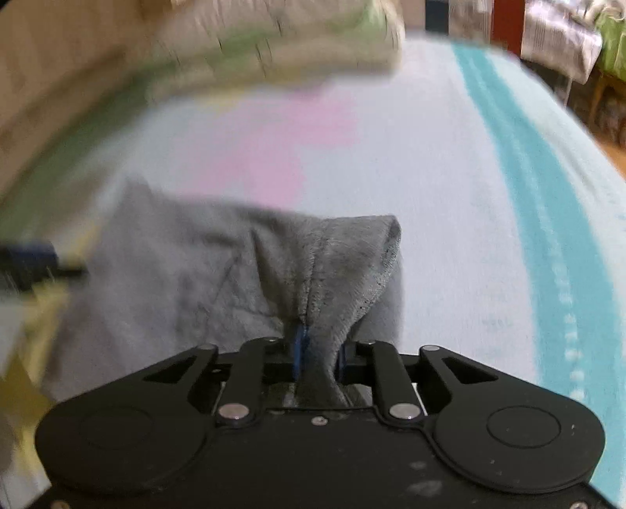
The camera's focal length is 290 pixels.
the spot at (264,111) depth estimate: 0.480 metres.
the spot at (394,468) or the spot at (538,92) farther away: The spot at (538,92).
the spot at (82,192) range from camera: 0.428 metres.
